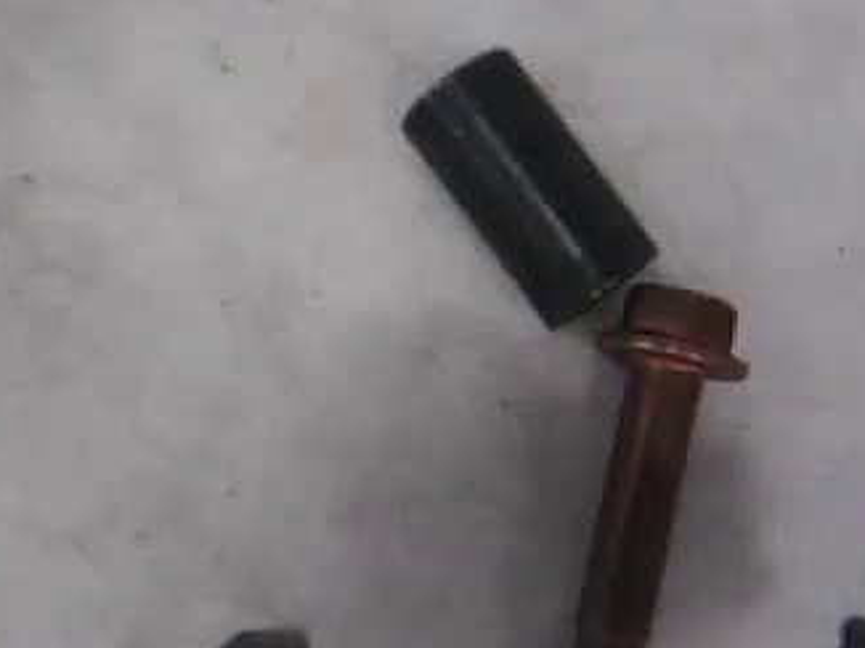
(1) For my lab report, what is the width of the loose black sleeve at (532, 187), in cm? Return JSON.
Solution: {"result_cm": 1.7}
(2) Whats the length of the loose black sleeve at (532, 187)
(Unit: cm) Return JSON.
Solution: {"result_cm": 3.4}
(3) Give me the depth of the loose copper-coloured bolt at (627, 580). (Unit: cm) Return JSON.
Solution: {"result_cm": 16.3}
